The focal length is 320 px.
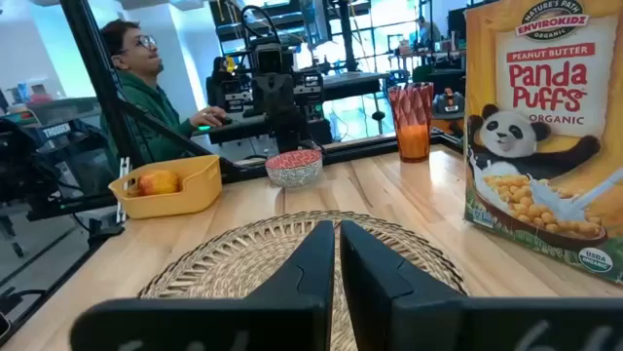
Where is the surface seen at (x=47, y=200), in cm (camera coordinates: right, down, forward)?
(-61.6, 5.1, 73.3)

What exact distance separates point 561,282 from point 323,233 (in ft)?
1.10

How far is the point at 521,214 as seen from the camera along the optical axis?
1.140ft

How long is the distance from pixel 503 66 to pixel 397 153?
1.468 ft

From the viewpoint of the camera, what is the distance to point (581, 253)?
312mm

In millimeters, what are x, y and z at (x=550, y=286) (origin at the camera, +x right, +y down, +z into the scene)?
(237, 106, 307)

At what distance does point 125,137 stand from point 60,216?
280 mm

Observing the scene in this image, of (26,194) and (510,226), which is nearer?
(510,226)

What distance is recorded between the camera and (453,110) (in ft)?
9.28

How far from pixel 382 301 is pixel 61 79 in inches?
173.96

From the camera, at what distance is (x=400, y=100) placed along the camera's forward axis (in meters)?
0.64

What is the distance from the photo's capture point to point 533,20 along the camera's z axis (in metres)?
0.28

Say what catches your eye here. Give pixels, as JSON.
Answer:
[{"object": "person", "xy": [146, 88]}]

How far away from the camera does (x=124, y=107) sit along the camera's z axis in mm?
670

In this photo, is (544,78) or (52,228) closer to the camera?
(544,78)

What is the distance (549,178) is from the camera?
0.32 meters

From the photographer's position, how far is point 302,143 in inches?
29.01

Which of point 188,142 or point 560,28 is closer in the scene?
point 560,28
